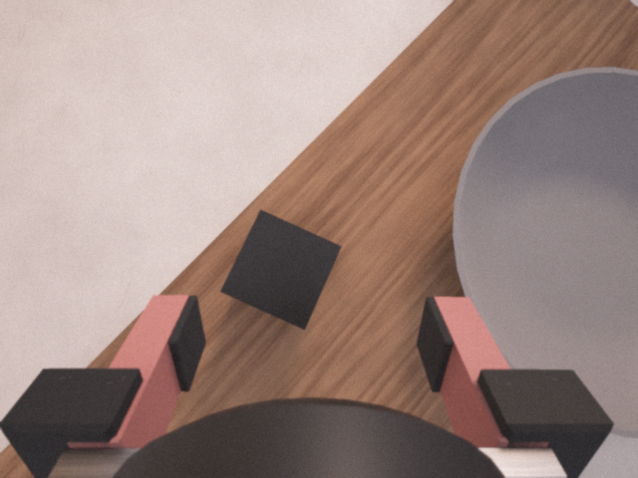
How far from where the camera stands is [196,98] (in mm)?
210

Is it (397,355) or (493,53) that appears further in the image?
(493,53)

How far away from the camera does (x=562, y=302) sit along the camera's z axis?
20.2 cm

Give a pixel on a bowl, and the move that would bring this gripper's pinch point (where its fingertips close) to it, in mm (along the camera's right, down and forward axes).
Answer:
(559, 232), offset (141, -28, 99)

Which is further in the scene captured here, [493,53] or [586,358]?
[493,53]

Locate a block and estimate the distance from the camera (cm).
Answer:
(281, 269), 15.7 cm

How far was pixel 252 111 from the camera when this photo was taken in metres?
0.212

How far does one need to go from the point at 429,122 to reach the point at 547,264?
0.106 meters

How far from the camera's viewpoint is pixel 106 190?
19.9 centimetres

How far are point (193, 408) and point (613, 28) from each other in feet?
1.133

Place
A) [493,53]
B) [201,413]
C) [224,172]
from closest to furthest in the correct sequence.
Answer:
[201,413] < [224,172] < [493,53]

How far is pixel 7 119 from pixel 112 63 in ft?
0.212

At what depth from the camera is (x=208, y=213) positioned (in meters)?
0.201

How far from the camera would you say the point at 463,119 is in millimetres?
218

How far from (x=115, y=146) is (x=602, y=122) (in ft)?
0.915

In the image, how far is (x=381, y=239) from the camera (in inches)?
8.02

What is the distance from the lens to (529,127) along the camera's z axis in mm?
201

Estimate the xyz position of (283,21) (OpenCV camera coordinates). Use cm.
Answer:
(-2.2, -13.4, 22.2)

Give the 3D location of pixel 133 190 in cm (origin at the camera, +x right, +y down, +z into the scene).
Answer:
(-10.3, -2.7, 20.0)
